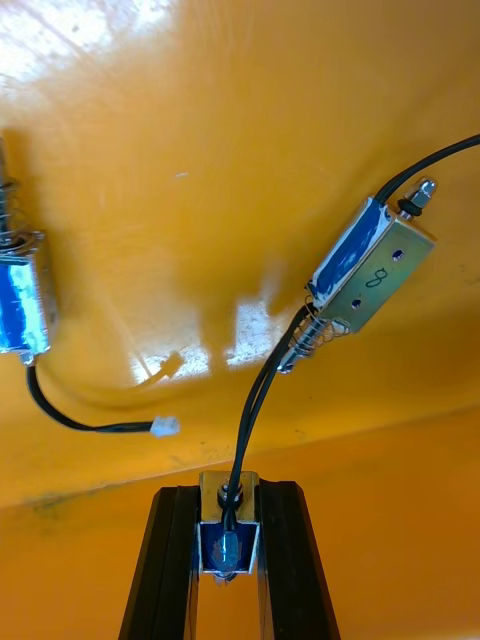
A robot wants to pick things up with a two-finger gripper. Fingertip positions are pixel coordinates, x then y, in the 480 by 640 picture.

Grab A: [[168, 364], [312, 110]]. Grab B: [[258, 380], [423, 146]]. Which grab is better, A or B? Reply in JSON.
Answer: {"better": "B", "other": "misses"}

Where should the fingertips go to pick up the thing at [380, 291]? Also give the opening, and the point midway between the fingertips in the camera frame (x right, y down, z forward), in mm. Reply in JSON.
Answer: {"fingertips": [[272, 259], [381, 316]], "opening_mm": 40, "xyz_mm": [28, -6, 110]}

